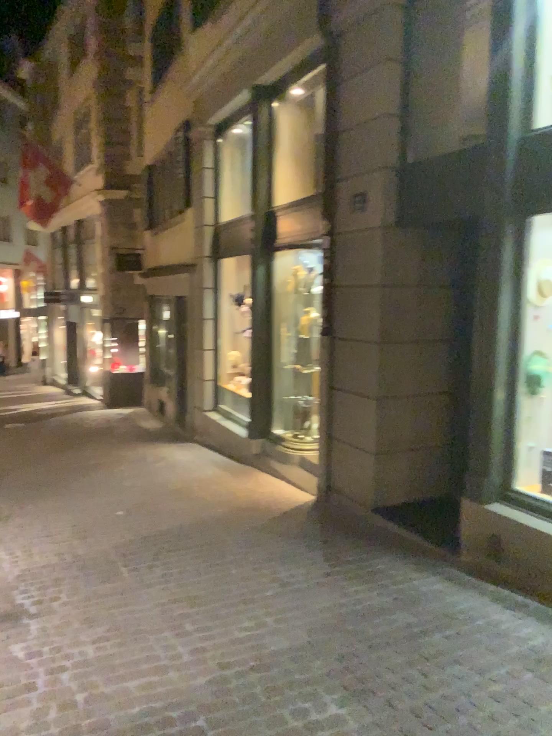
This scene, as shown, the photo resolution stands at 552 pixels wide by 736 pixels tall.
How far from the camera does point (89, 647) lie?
3.15 m

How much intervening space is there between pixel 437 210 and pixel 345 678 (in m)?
3.29

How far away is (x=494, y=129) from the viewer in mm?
3980

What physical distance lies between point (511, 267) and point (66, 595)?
3495 millimetres

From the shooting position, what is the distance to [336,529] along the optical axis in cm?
493

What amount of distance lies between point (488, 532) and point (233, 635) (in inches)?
73.2

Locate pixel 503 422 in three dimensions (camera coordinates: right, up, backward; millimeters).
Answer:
(1505, -413, -4027)

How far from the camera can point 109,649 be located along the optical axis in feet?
10.2

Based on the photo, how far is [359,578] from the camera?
157 inches

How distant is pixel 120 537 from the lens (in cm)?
489

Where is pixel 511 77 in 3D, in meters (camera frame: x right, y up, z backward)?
(1.48, 1.76, -3.82)

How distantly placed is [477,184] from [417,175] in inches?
28.9

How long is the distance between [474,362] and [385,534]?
1573 millimetres

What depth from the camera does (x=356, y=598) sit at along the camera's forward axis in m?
3.68

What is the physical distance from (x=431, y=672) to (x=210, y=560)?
1.92m

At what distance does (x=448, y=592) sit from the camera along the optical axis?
372 cm

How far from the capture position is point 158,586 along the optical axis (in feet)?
12.9

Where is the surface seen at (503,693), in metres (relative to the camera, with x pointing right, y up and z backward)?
(1.00, -1.46, -2.67)
